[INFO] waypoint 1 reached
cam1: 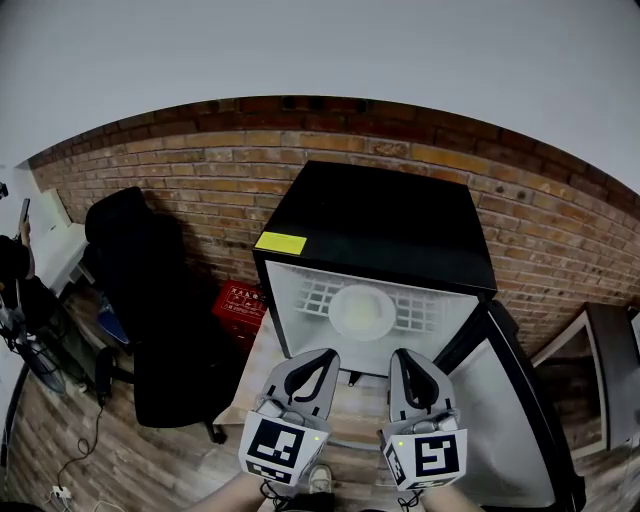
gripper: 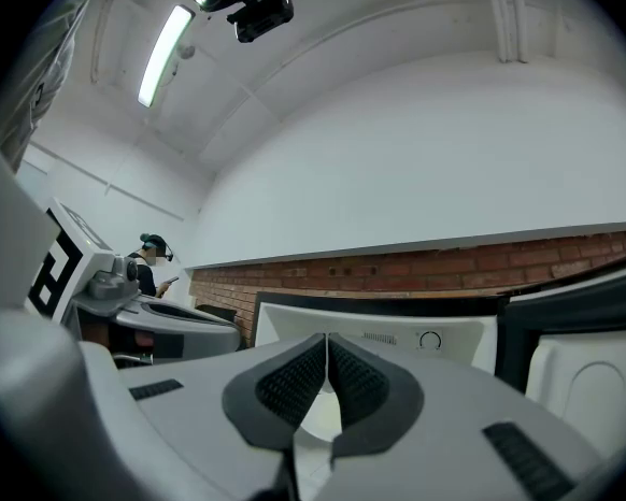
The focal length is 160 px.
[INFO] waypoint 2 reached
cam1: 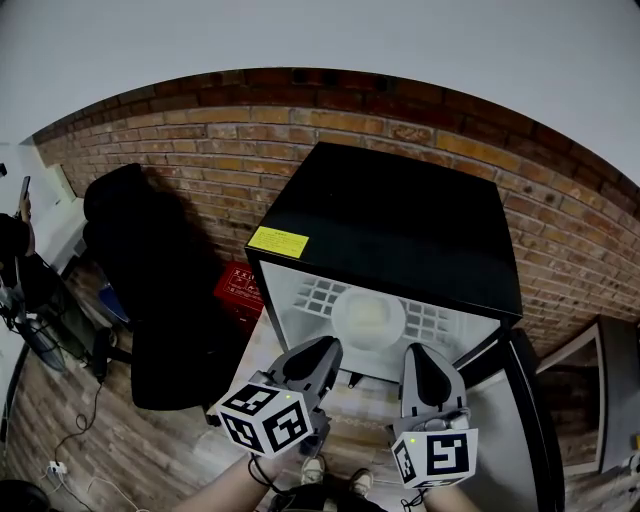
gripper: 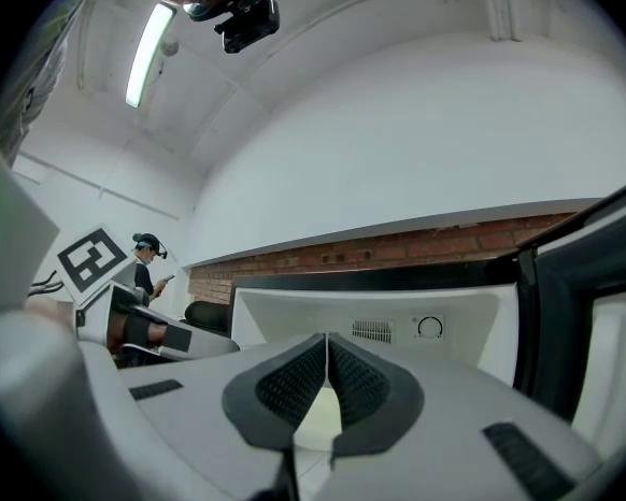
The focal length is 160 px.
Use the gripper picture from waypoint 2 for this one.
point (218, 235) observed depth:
48 inches.
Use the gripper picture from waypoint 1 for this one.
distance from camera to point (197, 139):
75 inches.
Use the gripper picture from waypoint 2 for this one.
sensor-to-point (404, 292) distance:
4 inches.
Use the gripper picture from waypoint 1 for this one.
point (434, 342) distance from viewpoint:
10 inches.
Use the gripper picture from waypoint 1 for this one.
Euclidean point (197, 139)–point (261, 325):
115 inches.
